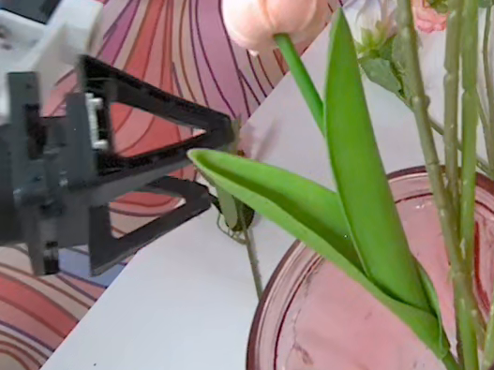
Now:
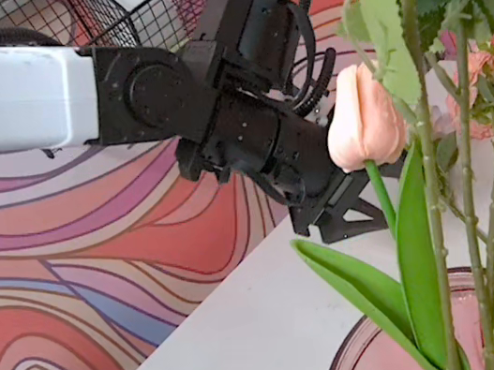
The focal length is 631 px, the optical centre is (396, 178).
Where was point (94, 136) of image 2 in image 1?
moved
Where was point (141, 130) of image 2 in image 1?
moved
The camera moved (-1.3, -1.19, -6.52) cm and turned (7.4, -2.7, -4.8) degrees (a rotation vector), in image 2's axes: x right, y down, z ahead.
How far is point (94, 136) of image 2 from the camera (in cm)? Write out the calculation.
In image 1: it moved, so can't triangulate
Depth by eye: about 37.9 cm
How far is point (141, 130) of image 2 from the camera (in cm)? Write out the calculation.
In image 1: it moved, so can't triangulate
Depth by eye: about 39.9 cm
